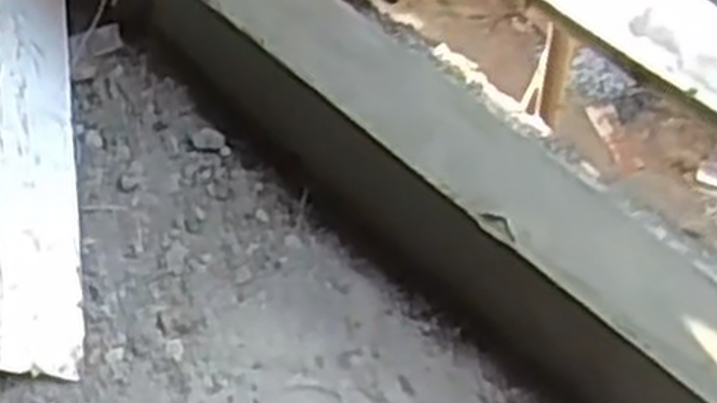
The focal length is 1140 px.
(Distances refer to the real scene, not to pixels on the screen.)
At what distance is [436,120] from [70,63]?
0.515 m

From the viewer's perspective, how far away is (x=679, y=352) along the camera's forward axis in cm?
132.6

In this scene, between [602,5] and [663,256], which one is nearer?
[663,256]

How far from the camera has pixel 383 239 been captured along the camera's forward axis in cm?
148.1

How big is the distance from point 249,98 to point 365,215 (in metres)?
0.210

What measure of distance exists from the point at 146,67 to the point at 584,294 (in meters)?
0.651

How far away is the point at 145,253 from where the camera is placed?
147.4 centimetres

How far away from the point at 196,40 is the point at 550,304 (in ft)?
1.813

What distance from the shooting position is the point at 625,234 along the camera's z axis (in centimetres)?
135.4

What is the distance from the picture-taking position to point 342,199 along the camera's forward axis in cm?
147.8

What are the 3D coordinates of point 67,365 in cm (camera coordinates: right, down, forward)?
(-35.5, 20.1, 138.4)

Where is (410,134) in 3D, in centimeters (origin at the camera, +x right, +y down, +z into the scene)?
(6.1, -7.9, 136.4)

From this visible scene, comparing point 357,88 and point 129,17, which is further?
point 129,17

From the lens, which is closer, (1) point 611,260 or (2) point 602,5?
(1) point 611,260

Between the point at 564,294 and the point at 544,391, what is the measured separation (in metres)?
0.224

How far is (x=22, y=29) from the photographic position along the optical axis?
146.8 cm

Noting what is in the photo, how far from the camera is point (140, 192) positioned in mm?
1485

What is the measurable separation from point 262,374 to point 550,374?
1.168 feet

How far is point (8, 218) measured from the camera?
1374 mm

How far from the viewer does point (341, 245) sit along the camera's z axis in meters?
1.505

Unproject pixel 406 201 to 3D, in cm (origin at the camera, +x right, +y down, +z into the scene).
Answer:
(5.7, 0.0, 138.9)
